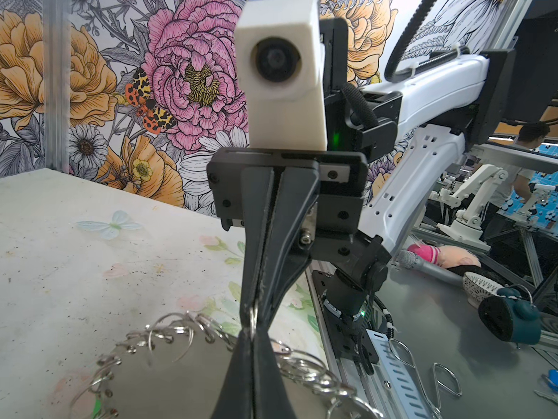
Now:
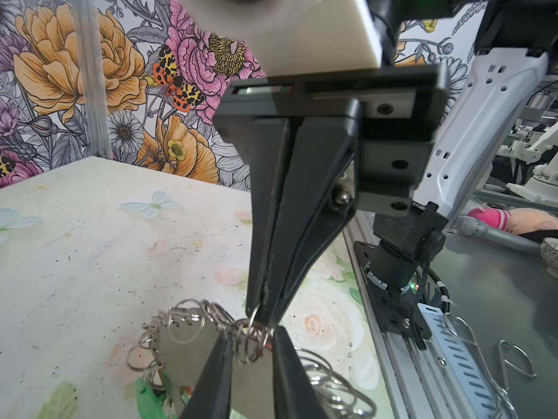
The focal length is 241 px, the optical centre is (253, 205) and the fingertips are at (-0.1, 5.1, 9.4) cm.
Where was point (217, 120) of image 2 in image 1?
[211, 166]
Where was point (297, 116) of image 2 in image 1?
[280, 166]
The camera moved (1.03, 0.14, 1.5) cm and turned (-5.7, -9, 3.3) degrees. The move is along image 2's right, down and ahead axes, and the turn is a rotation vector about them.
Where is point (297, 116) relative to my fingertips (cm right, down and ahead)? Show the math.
In image 1: (280, 166)
Lens distortion: small, but non-square pixels can throw off triangulation
Estimated depth ≈ 10.0 cm
Right of the camera ≈ 1.8 cm
Down from the camera ≈ -3.4 cm
From the fingertips = (right, down, depth) - fingertips = (1.8, -3.4, 10.0) - (-0.1, 5.1, 9.4) = (1.9, -8.5, 0.6) cm
Between the fingers? no
